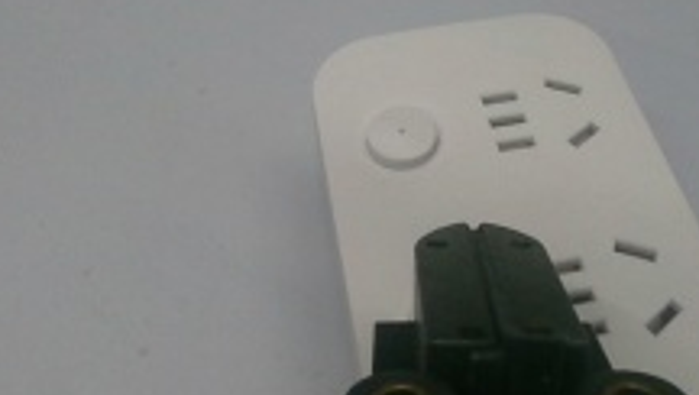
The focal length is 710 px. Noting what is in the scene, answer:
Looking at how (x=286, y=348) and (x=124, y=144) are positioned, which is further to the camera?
(x=124, y=144)

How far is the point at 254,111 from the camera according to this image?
0.191 meters

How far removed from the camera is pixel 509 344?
0.220 feet

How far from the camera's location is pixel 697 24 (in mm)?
203

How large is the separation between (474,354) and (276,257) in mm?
101

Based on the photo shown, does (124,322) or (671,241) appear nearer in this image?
(671,241)

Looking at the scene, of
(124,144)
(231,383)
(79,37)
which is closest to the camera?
(231,383)

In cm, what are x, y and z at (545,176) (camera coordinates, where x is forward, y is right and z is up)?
(13.4, 3.8, 0.4)

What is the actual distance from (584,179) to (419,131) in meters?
0.034

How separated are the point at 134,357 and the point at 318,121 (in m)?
0.064

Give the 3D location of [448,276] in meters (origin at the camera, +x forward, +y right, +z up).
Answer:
(0.083, 0.012, -0.009)

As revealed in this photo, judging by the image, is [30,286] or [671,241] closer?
[671,241]

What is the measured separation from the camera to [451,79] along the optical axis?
15.1cm

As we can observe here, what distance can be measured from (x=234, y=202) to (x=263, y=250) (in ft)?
0.053

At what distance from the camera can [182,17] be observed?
8.42 inches

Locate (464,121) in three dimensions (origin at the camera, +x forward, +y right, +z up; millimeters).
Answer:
(144, 24, 15)

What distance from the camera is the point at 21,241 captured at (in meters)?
0.172

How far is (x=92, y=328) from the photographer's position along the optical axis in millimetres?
157

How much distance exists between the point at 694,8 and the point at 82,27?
181 millimetres

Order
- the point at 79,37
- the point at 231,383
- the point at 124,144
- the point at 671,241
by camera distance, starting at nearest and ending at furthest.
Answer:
the point at 671,241 < the point at 231,383 < the point at 124,144 < the point at 79,37

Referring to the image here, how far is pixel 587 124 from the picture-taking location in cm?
14.1

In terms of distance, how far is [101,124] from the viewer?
191mm

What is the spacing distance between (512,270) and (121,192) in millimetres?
123
